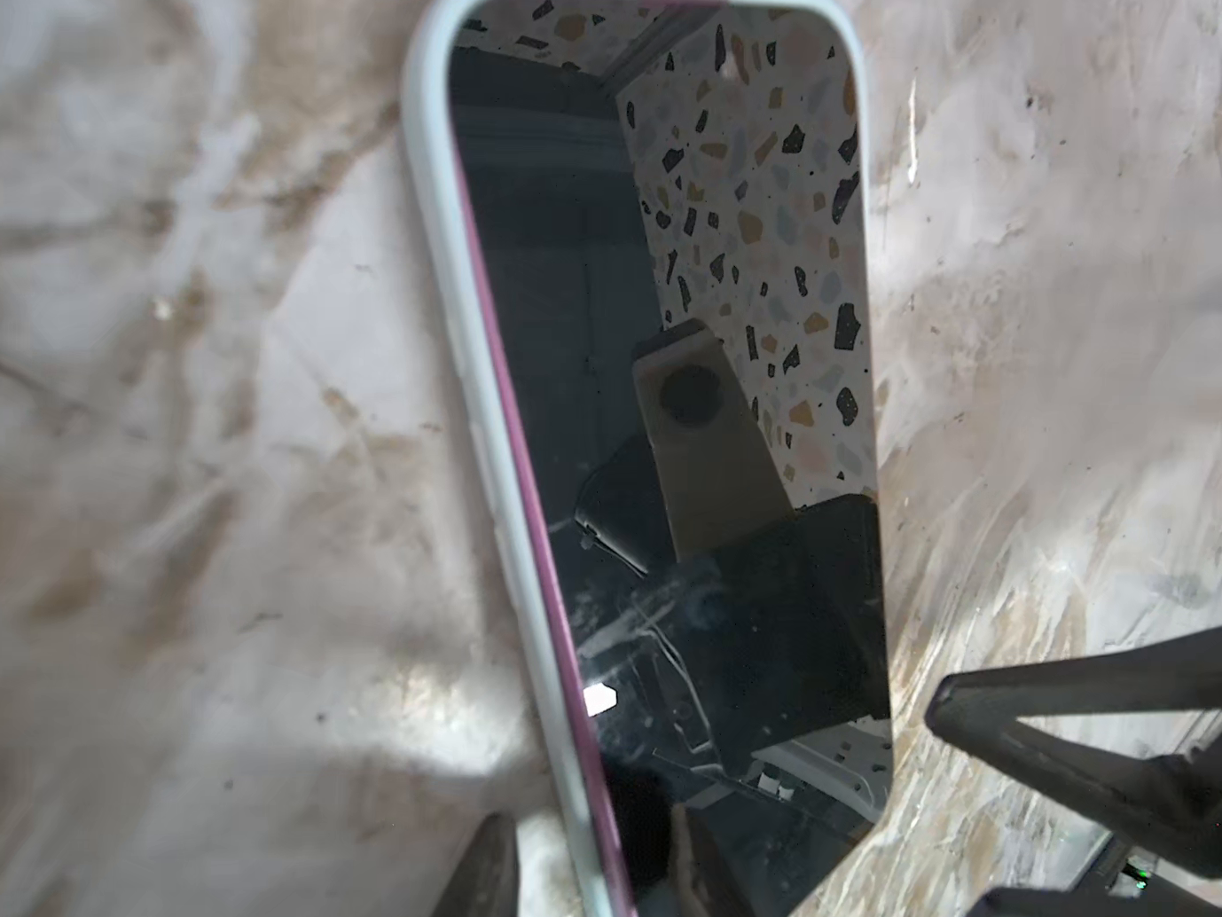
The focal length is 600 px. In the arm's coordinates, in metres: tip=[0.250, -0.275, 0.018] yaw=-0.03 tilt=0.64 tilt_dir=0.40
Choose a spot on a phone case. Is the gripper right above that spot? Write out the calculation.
Phone case: at (587, 840)
Going straight down, the gripper lands at: (569, 832)
Error right in the image ≈ 0.004 m
Error up in the image ≈ -0.002 m
Image right, in the arm's axes = (cos(yaw), sin(yaw)) = (cos(-0.03), sin(-0.03)) = (1.000, -0.030)
Image up, in the arm's axes = (-sin(yaw), cos(yaw)) = (0.030, 1.000)
Move = error right × image right + error up × image up = 0.004 × (1.000, -0.030) + (-0.002) × (0.030, 1.000) = (0.004, -0.002) m
Target = tip + move = (0.250, -0.275) + (0.004, -0.002) = (0.254, -0.277) m
Distance to move = √(0.004² + (-0.002)²) = 0.004 m
Lined up (within 0.02 m)? 0.004 < 0.02, so yes
